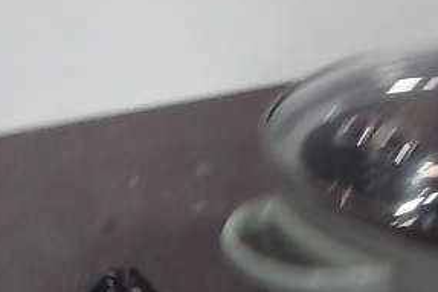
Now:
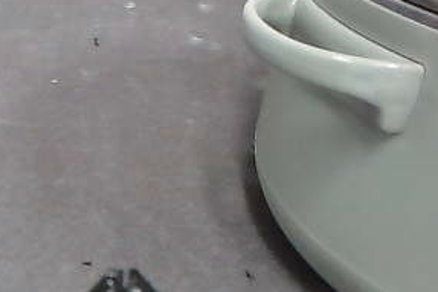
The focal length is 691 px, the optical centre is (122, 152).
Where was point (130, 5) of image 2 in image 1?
[133, 183]
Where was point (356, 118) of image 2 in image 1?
out of view
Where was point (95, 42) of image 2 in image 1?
[107, 228]
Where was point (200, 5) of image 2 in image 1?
[199, 168]
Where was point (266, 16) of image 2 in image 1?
[244, 232]
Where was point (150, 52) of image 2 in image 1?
[160, 230]
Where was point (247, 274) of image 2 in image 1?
out of view
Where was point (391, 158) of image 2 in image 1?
out of view
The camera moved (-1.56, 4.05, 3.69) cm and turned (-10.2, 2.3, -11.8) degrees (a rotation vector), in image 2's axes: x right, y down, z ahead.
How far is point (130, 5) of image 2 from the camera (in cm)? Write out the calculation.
In image 1: (133, 183)
Lens distortion: small
With the camera's turn undone = (133, 183) rotated by (10.2, -2.3, 11.8) degrees = (111, 59)
Parallax in y = 59 - 5 = 54 px
Pixels from centre = 59 - 152 = -93 px
Depth = (focal length * move down - pixels from centre * move ahead) / parallax = (691 * 4.05 - (-93) * 3.69) / 54 = (2798.55 - (-343.17)) / 54 = 3141.72 / 54 = 58.2 cm
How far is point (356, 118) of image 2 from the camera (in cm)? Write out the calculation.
In image 1: out of view, so can't triangulate
Depth ~ 24.1 cm
